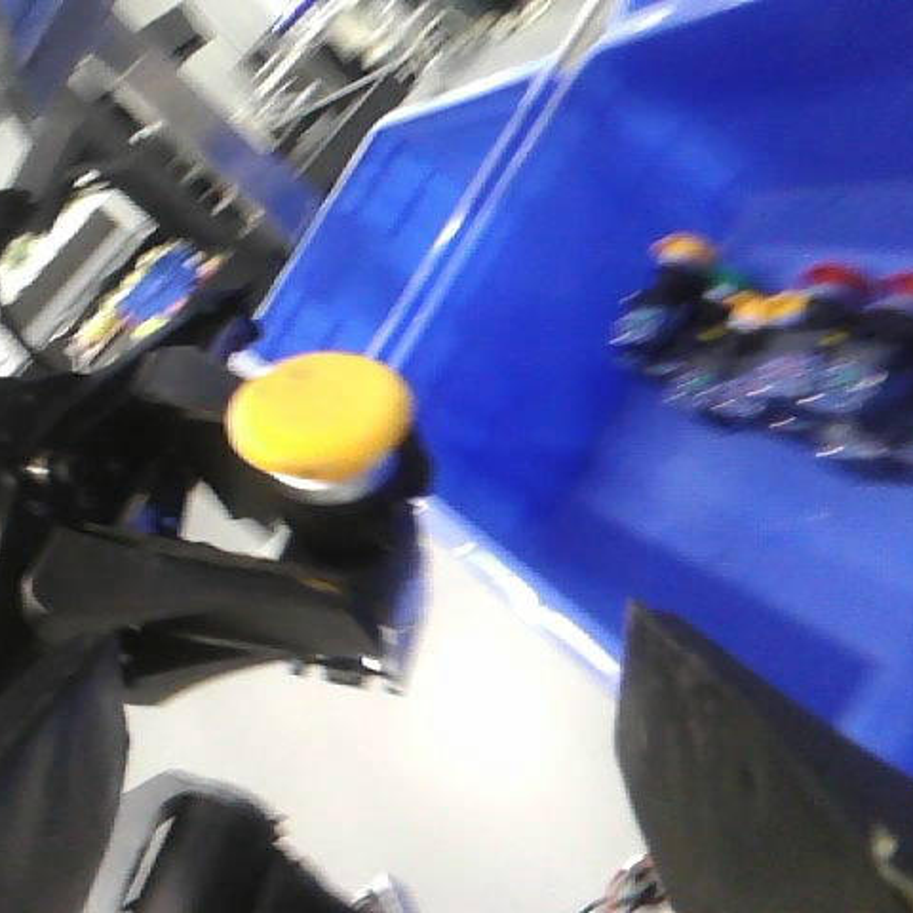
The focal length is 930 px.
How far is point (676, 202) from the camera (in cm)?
64.3
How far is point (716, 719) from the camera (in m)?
0.09
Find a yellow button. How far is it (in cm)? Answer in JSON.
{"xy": [326, 417], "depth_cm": 18.9}
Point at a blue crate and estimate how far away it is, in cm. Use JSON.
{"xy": [782, 128], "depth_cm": 56.2}
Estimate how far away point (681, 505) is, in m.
0.56
